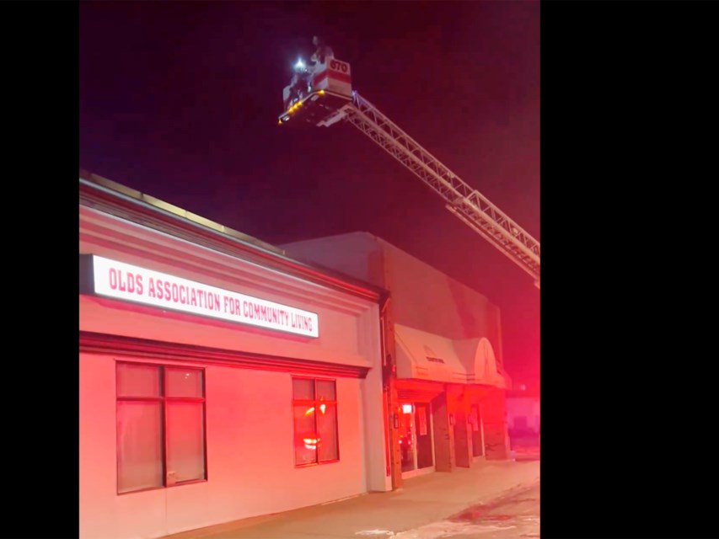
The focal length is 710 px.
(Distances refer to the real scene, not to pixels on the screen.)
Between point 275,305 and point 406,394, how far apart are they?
27.3 feet

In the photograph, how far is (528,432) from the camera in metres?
41.8

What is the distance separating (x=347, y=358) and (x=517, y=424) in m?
28.2

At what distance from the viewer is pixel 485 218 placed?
22866mm

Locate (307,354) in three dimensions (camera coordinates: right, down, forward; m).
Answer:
(-1.07, 1.74, 14.57)

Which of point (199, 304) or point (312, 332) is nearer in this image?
point (199, 304)

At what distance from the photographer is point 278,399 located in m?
13.5

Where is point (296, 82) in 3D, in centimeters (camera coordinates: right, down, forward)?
(-168, -499, 1889)

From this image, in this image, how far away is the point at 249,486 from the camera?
40.1ft

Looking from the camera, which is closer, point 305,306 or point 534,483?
point 305,306

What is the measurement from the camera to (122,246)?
397 inches

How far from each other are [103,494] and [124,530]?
686 mm

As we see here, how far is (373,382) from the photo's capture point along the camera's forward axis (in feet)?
56.2

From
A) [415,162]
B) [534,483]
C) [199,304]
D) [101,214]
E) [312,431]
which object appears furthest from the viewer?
[415,162]

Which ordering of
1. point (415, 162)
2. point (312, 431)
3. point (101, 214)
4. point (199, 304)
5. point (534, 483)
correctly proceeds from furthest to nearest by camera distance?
1. point (415, 162)
2. point (534, 483)
3. point (312, 431)
4. point (199, 304)
5. point (101, 214)

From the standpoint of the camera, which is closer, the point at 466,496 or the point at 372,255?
the point at 466,496

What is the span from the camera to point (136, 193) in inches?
396

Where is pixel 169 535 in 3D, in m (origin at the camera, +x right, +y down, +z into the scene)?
(-2.77, 3.87, 10.28)

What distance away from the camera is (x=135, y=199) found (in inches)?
393

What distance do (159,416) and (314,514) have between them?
151 inches

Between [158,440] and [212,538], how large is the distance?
1.62 metres

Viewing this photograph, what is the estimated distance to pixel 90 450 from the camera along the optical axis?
29.8ft

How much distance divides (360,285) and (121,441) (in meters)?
8.08
